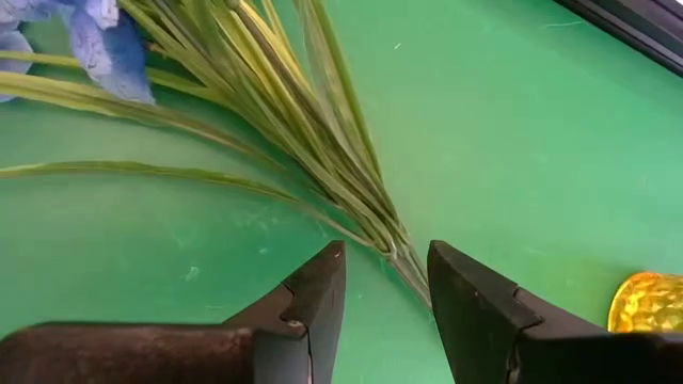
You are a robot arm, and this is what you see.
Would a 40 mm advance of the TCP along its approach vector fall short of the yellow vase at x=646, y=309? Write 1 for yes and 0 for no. 1
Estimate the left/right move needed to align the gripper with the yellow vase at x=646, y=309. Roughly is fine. The off-center distance of the yellow vase at x=646, y=309 from the gripper centerline is 15 cm right.
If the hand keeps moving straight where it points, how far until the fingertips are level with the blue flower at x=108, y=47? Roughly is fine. The approach-axis offset between the TCP and the blue flower at x=108, y=47 is 2 cm.
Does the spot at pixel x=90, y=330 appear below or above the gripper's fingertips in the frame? The spot at pixel x=90, y=330 appears below the gripper's fingertips in the frame.
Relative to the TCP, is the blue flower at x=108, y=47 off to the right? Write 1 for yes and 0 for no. 0
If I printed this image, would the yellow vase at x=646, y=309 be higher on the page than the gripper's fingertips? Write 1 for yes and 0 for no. 0.
